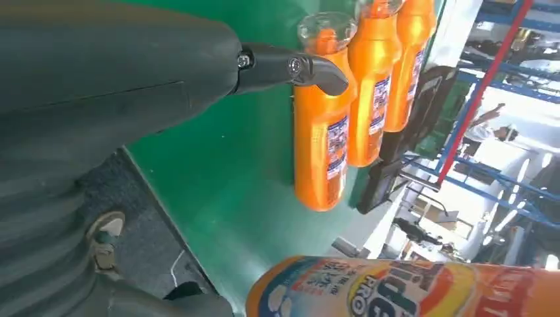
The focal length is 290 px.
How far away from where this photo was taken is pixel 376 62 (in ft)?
1.279

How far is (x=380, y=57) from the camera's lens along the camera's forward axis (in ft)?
1.270

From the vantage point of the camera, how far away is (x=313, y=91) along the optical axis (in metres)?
0.323

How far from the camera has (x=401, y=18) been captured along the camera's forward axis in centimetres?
44.3

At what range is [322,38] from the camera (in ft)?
0.989

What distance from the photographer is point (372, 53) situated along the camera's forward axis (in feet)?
1.261
